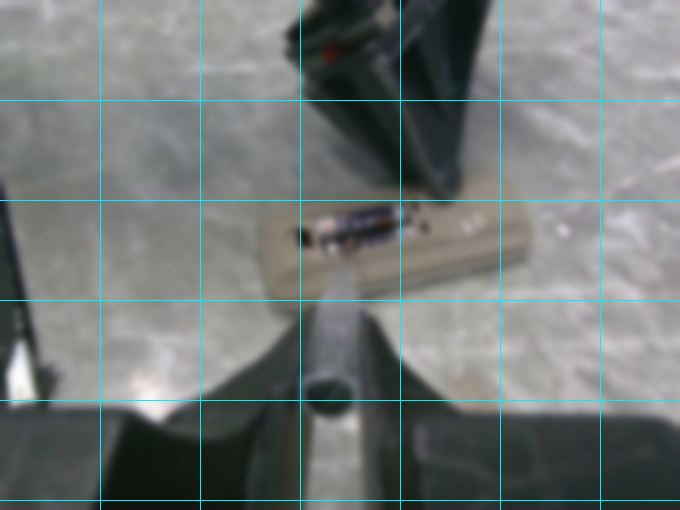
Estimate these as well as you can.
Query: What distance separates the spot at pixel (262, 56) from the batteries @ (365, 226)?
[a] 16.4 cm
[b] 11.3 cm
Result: a
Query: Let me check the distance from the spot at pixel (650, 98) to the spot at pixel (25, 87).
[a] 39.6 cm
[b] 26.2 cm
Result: a
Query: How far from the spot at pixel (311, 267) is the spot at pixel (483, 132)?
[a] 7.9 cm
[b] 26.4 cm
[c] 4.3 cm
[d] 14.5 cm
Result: d
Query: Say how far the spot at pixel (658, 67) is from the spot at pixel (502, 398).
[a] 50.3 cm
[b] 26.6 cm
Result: b
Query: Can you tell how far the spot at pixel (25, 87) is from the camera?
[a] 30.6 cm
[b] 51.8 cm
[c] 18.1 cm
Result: a
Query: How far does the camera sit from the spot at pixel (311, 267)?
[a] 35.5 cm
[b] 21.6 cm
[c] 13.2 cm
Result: b
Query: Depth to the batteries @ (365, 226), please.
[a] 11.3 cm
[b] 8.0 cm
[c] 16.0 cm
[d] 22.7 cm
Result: d
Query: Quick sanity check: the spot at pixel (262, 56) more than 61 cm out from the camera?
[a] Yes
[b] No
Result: b
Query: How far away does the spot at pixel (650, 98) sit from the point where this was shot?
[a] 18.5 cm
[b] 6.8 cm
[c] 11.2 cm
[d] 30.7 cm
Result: d
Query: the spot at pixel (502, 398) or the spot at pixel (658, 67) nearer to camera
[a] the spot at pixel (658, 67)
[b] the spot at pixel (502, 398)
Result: b
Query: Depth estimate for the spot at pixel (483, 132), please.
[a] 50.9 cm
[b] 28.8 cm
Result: b
